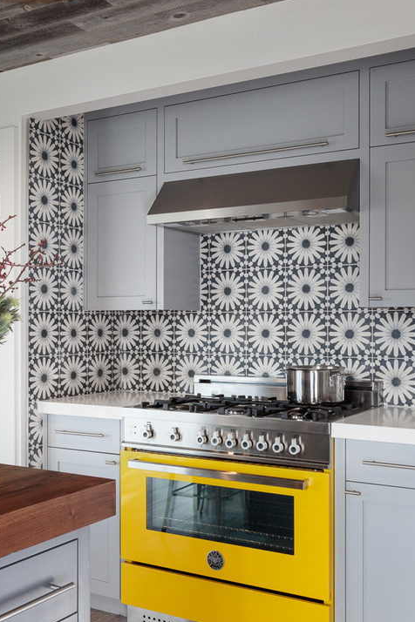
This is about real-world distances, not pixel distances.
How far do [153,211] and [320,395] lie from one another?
116cm

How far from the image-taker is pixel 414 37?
92.4 inches

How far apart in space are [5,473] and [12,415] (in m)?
1.75

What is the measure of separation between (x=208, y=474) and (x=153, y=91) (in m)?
1.63

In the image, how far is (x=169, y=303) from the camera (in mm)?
3353

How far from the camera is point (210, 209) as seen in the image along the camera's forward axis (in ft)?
9.86

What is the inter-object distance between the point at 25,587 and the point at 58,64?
250cm

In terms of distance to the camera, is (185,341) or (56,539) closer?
(56,539)

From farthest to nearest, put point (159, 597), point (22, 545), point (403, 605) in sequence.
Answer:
point (159, 597), point (403, 605), point (22, 545)

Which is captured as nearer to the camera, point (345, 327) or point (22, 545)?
point (22, 545)

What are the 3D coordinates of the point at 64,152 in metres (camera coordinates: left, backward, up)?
(0.74, -3.52, 0.82)

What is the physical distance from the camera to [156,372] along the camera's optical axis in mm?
3740

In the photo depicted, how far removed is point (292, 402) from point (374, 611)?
0.94 meters

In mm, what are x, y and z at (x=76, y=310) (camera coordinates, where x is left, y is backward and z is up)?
(699, -3585, 1)

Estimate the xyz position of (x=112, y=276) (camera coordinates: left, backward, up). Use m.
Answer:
(0.49, -3.48, 0.18)

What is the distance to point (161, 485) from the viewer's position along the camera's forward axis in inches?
114

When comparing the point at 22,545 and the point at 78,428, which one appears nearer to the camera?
the point at 22,545

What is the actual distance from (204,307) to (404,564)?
65.6 inches

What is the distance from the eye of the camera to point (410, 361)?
3010mm

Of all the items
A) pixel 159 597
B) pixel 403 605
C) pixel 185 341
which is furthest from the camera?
pixel 185 341

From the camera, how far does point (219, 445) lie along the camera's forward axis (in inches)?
109

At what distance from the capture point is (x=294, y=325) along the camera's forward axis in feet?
10.9

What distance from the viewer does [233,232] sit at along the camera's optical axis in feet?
11.4
